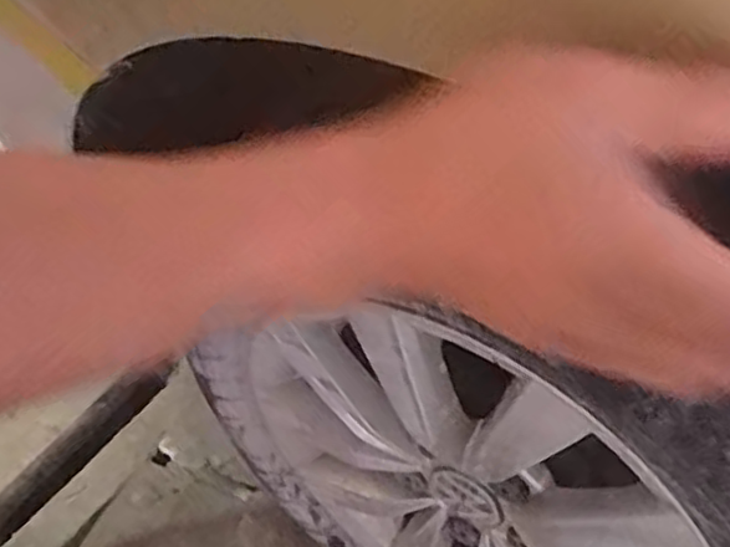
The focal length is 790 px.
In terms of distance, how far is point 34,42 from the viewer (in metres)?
0.485

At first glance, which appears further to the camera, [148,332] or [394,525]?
[394,525]

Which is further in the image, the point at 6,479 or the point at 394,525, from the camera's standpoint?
the point at 6,479

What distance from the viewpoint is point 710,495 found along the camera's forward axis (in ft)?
1.277

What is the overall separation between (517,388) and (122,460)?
2.560 ft

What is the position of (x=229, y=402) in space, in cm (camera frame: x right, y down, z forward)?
(-12.6, 12.0, 73.1)

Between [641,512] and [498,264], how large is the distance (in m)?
0.313

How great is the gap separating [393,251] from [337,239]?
0.017 metres

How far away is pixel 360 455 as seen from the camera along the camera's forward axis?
63.0 centimetres

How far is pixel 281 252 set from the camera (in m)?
0.230

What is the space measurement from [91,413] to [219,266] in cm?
105.4

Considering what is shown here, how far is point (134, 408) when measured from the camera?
1197mm

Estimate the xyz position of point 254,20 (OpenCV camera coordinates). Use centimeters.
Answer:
(-4.6, -10.5, 34.4)

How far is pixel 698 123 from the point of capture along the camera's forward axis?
0.682ft

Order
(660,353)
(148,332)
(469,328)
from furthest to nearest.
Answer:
(469,328), (148,332), (660,353)

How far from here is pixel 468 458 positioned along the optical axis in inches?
22.46

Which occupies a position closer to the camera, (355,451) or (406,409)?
(406,409)

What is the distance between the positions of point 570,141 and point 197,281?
0.111 m

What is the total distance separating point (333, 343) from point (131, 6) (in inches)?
10.75

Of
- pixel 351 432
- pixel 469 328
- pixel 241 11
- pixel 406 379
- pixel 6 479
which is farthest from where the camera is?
pixel 6 479

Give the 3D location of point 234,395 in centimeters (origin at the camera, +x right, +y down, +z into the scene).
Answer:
(-11.9, 11.3, 71.8)

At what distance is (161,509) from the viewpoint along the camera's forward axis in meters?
1.014

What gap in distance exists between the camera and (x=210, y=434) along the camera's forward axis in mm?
1052
